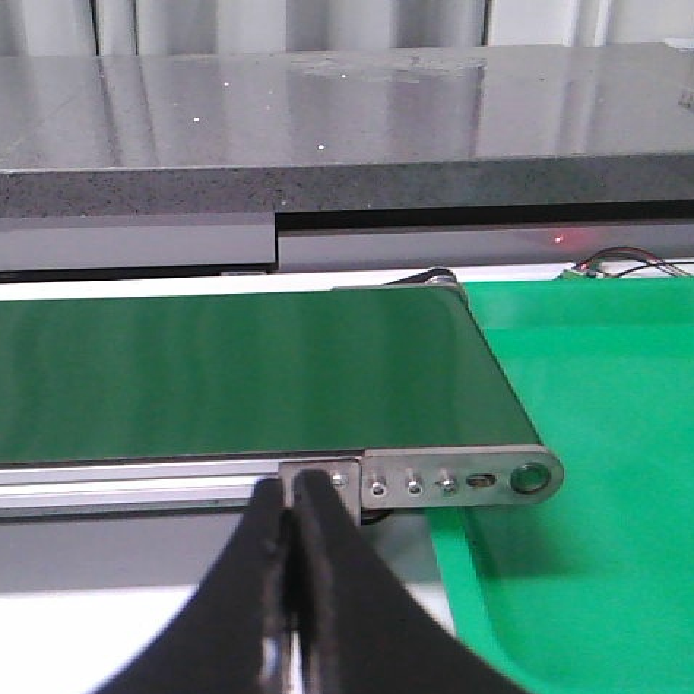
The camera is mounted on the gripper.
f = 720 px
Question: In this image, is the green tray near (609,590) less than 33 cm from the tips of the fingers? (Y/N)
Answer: Y

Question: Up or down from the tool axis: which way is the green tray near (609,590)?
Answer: down

